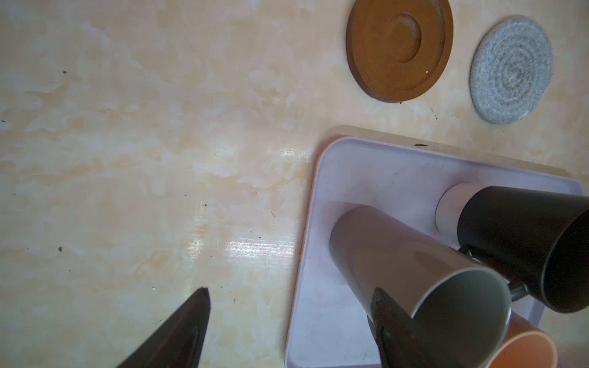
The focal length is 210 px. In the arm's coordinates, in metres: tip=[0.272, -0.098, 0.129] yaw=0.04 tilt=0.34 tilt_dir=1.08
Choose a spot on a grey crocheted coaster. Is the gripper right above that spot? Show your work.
Grey crocheted coaster: at (512, 62)
Where the gripper would land: (266, 212)
Gap right in the image ≈ 0.274 m
Gap up in the image ≈ 0.147 m
Image right, in the arm's axes = (cos(yaw), sin(yaw)) = (cos(0.04), sin(0.04)) = (0.999, 0.040)
Image up, in the arm's axes = (-sin(yaw), cos(yaw)) = (-0.040, 0.999)
Move = gap right × image right + gap up × image up = 0.274 × (0.999, 0.040) + 0.147 × (-0.040, 0.999) = (0.268, 0.158) m
Target = tip + move = (0.272, -0.098) + (0.268, 0.158) = (0.540, 0.060) m
Length of the move = √(0.268² + 0.158²) = 0.311 m
Lined up (within 0.02 m)? 0.311 ≥ 0.02, so no
